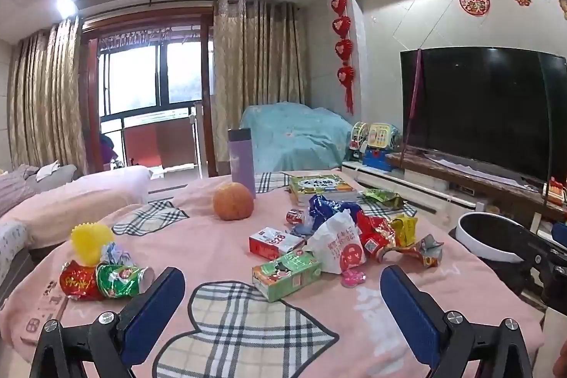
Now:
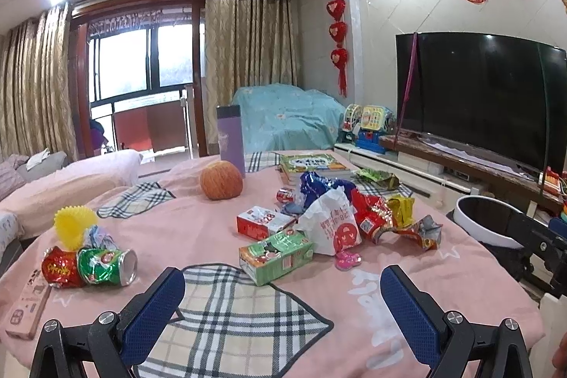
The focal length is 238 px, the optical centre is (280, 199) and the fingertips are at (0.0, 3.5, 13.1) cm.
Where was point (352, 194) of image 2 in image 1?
[358, 216]
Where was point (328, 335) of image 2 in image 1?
[334, 346]
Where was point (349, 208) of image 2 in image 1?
[355, 230]
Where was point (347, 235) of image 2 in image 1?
[353, 255]
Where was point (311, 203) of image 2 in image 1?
[319, 226]
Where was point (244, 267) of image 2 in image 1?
[257, 285]
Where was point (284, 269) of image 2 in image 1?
[294, 287]
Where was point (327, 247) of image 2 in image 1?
[334, 266]
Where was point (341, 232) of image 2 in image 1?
[346, 252]
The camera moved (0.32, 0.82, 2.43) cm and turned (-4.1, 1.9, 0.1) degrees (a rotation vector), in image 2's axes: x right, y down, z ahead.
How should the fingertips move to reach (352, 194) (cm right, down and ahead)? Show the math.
In image 1: (358, 216)
Lens distortion: small
With the camera's turn undone = (358, 216) rotated by (4.1, -1.9, -0.1) degrees = (349, 199)
Parallax in y = 199 - 194 = 5 px, too small to triangulate
Estimated depth ≈ 34.6 cm
Right of the camera ≈ 10.8 cm
Down from the camera ≈ -0.8 cm
Offset = (right, down, depth) - fingertips = (10.8, -0.8, 34.6) - (0.0, 3.5, 13.1) = (10.8, -4.3, 21.5) cm
Would closing now pinch that exact spot? no
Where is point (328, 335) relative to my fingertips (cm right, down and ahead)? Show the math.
In image 1: (334, 346)
Lens distortion: too large to triangulate
Estimated depth ≈ 20.0 cm
Right of the camera ≈ 4.6 cm
Down from the camera ≈ 13.1 cm
Offset = (right, down, depth) - fingertips = (4.6, 13.1, 20.0) - (0.0, 3.5, 13.1) = (4.6, 9.6, 6.9) cm
Would closing now pinch that exact spot? no
